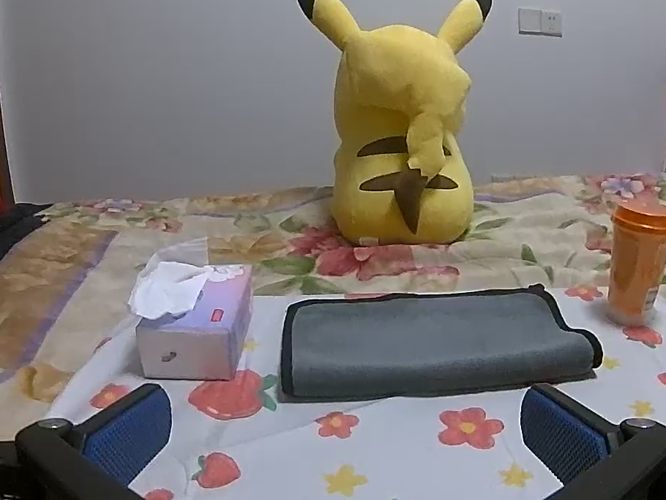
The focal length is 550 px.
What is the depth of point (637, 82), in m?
1.80
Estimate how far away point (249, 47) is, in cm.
169.2
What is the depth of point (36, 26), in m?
1.58
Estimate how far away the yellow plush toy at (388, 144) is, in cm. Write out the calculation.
Physical size ≈ 35.4 cm
Edges: (386, 244), (392, 25)
Size in pixels = √((392 - 386)² + (244 - 25)²) = 219 px
Distance = focal length × physical size / size in pixels = 550 × 35.4 / 219 = 88.9 cm
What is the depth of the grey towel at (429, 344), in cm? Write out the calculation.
Physical size ≈ 30.3 cm
Edges: (280, 354), (593, 334)
Size in pixels = √((593 - 280)² + (354 - 334)²) = 314 px
Distance = focal length × physical size / size in pixels = 550 × 30.3 / 314 = 53.1 cm
